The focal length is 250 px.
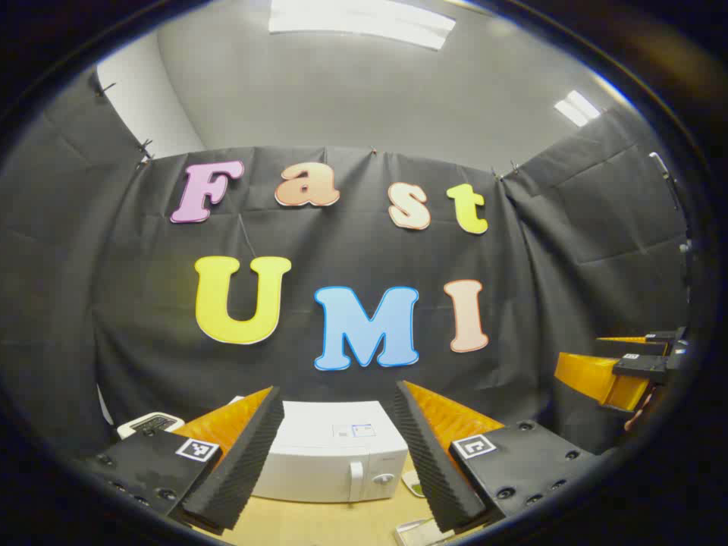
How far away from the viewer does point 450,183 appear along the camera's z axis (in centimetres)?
107.0

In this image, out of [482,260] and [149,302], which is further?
[482,260]

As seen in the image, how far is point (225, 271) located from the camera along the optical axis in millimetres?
730

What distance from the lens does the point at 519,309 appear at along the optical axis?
902 millimetres

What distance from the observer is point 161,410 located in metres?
0.496

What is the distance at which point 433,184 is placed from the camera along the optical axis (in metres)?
1.045

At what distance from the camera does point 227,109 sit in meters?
1.418

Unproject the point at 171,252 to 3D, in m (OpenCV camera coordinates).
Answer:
(-0.710, -0.092, 0.689)

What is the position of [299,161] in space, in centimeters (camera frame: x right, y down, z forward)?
(-27.2, -56.3, 94.3)

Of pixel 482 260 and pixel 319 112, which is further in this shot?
pixel 319 112

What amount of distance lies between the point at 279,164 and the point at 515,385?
1483 mm

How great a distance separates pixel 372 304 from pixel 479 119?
1.920 m

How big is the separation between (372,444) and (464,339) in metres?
0.595

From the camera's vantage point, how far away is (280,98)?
1.420 m

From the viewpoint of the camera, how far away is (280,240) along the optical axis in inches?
32.31

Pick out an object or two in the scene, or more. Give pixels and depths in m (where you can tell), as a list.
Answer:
- pale tray (414, 532)
- white microwave oven (327, 455): 0.336 m
- white toaster (150, 425)
- wooden table (319, 523)

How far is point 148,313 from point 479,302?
126.9 cm

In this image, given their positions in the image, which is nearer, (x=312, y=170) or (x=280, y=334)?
(x=280, y=334)
